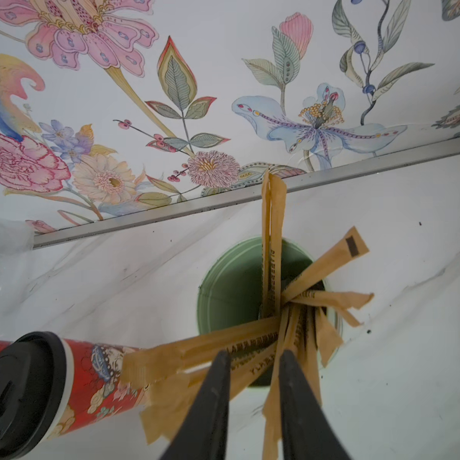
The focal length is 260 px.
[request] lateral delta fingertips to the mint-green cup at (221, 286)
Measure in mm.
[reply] 29 to the left
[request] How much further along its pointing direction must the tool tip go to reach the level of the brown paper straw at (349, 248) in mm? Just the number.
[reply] 57
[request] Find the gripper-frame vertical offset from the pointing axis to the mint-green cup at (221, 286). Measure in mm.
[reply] 59 down
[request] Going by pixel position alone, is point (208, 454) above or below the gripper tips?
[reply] below
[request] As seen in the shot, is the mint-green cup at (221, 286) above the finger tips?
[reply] yes
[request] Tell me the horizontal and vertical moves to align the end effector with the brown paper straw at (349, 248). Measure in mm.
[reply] 52 to the right, 13 up
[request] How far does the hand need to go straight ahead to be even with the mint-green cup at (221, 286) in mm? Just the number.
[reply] 113
